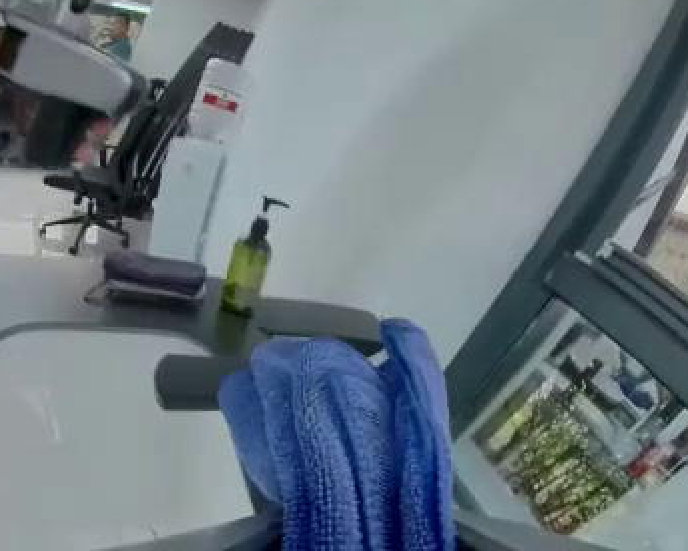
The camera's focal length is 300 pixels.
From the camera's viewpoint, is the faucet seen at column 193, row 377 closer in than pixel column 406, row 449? Nope
